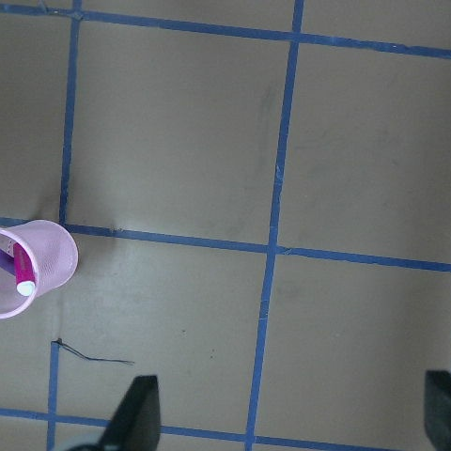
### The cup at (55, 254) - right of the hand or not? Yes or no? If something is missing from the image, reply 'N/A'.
No

